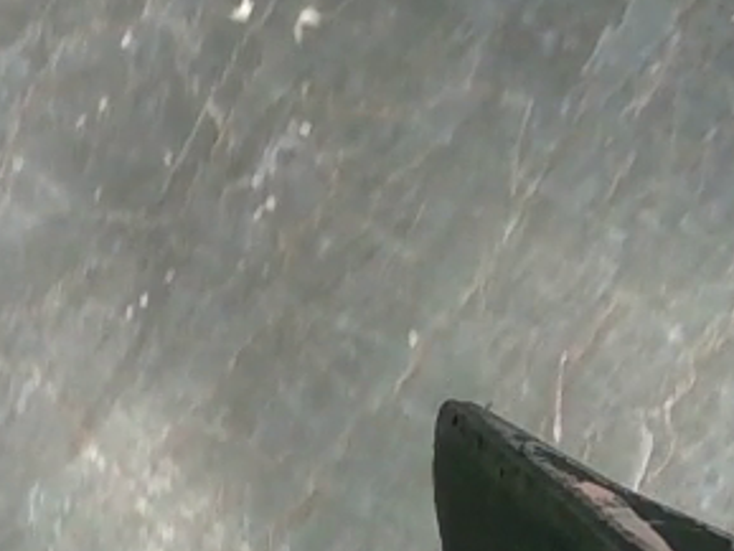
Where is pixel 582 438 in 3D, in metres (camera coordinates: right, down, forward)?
(0.078, 0.061, 0.442)

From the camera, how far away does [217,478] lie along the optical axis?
1.390ft

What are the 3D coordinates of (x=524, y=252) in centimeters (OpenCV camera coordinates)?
(5.6, -0.9, 43.7)

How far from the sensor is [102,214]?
415mm

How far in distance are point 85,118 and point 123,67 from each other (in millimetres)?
24

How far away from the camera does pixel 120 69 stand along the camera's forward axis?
41.4cm

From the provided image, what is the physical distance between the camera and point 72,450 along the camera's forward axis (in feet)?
1.36

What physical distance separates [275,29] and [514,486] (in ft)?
1.06

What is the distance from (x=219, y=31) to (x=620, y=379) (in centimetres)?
20.1

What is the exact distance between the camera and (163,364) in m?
0.42

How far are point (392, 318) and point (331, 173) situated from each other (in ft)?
0.20

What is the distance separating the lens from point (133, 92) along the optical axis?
16.34 inches

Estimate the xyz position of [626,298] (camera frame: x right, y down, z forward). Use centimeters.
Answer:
(9.3, 0.9, 44.2)

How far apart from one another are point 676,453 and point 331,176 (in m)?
0.17

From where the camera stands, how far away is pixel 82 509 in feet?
1.37

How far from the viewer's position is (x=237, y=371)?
16.67 inches

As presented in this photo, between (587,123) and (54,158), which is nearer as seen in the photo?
(54,158)

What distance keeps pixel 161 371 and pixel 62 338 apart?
0.133ft

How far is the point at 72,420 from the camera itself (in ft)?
1.36
